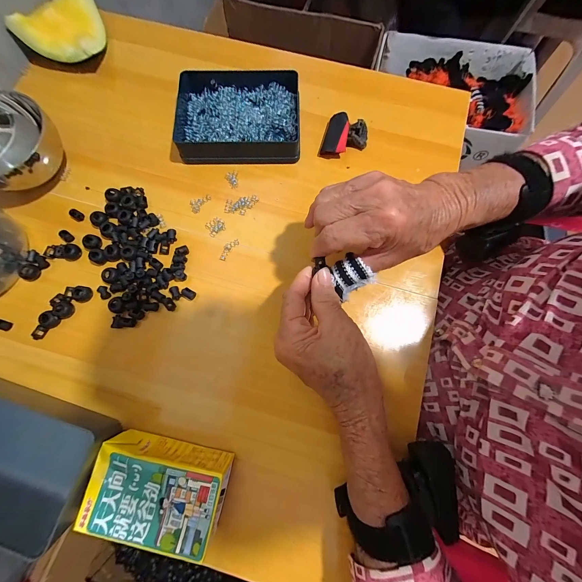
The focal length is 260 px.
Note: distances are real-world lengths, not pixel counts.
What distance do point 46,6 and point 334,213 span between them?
19.45 inches

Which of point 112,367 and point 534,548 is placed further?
point 112,367

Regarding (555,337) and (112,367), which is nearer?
(555,337)

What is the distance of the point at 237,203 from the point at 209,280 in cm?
9.8

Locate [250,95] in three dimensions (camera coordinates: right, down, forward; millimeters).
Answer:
(-53, -252, 331)

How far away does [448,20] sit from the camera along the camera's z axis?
66.1 cm

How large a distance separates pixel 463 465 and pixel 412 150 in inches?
13.61

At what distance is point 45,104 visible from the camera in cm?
33.6

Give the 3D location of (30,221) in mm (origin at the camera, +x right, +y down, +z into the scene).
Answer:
(-306, -81, 302)

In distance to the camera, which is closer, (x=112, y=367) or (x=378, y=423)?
(x=378, y=423)

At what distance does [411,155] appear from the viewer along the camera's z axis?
0.324 meters

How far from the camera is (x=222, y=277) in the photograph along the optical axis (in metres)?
0.288

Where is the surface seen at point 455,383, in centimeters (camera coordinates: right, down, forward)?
(15.9, 8.9, 24.9)

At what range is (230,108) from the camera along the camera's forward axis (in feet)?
1.064

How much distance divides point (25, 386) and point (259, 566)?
28.4 cm

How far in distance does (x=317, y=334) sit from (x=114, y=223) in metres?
0.270

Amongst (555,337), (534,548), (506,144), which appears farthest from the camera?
(506,144)

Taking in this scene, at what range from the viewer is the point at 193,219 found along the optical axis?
0.304 metres

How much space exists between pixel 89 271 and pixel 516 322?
1.348ft

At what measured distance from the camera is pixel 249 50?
1.199ft

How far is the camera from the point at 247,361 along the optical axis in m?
0.268

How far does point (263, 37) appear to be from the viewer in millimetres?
749

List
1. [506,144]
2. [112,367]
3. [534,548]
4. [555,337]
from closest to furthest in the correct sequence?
[534,548] < [555,337] < [112,367] < [506,144]
